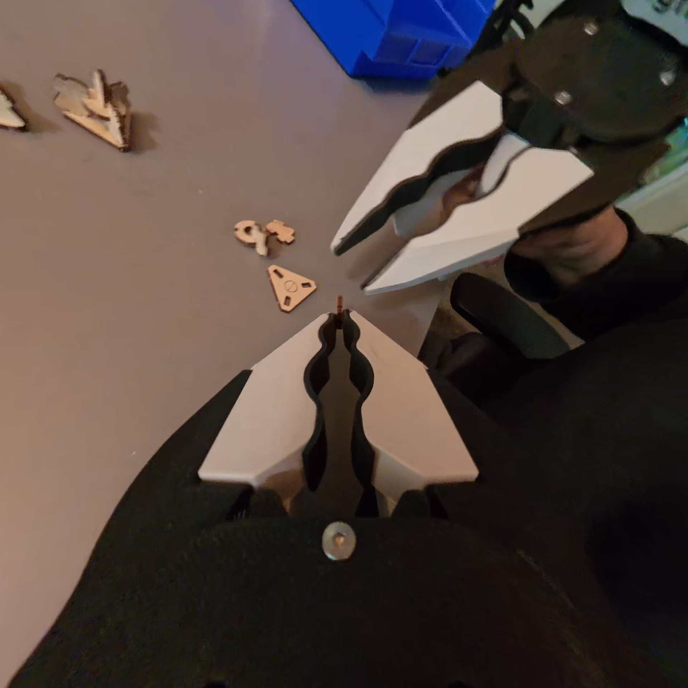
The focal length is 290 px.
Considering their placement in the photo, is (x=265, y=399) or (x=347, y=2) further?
(x=347, y=2)

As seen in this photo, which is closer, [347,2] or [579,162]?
[579,162]

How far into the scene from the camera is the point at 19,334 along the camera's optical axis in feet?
0.350

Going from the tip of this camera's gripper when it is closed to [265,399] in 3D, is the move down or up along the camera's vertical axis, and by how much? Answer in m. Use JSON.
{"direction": "down", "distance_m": 0.031}

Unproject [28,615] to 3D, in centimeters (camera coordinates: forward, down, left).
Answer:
(8.6, 8.0, 9.4)

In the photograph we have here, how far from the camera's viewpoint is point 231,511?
58 millimetres

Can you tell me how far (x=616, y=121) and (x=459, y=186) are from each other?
0.223ft

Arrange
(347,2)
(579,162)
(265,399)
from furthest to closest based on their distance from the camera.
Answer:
(347,2), (579,162), (265,399)

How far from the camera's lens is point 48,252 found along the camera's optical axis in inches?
4.72

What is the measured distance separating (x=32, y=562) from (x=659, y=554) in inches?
8.83

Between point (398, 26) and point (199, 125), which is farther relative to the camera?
point (398, 26)

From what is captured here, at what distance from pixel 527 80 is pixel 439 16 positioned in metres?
0.378

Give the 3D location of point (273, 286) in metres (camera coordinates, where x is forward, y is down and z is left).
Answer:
(0.163, -0.032, 0.040)

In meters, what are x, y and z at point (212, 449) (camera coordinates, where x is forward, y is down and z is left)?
(0.070, 0.026, 0.032)

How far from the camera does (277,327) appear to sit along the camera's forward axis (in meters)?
0.157

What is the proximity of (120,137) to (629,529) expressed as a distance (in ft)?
0.974

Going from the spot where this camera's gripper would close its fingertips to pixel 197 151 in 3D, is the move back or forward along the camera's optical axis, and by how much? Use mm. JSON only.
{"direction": "forward", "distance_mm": 20}

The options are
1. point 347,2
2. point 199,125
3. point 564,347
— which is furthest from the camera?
point 564,347

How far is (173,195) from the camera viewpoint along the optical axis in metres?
0.155

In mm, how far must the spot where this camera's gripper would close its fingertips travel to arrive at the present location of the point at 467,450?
97

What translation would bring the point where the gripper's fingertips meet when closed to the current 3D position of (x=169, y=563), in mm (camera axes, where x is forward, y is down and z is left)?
(-105, 50, 29)

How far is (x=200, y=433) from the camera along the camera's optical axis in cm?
7.4

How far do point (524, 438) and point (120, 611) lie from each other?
0.629 ft

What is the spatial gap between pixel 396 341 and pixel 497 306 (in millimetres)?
246

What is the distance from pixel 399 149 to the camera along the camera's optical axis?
0.128 meters

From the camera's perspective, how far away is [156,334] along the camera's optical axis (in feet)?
0.421

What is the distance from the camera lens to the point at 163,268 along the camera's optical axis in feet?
0.458
